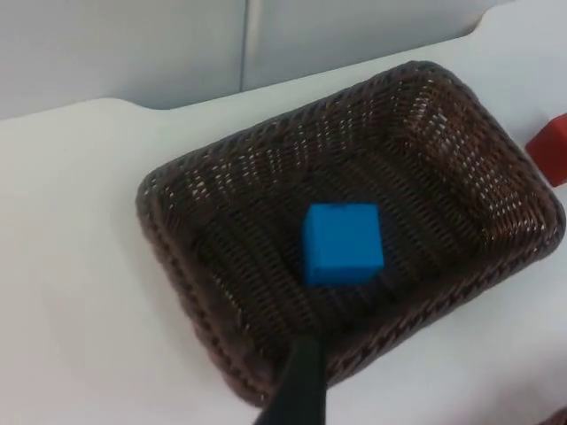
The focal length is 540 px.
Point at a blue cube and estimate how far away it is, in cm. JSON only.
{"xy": [343, 254], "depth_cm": 38.5}
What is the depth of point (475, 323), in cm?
45.0
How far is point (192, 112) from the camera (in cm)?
50.0
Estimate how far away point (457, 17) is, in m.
0.60
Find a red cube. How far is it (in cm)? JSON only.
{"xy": [546, 148], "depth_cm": 50.8}
